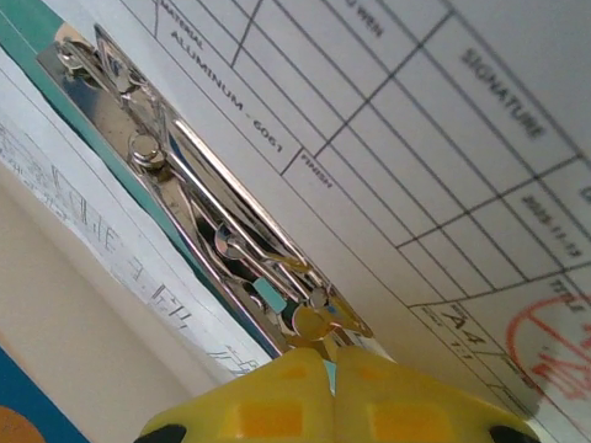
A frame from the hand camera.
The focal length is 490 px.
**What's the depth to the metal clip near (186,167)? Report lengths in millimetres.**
101 millimetres

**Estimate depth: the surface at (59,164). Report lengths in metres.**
0.21 metres

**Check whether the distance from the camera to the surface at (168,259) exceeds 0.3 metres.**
No

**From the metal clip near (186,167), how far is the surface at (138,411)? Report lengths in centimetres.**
68 centimetres

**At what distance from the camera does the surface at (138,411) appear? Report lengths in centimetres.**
70 centimetres

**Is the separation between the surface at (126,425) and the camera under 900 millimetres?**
Yes

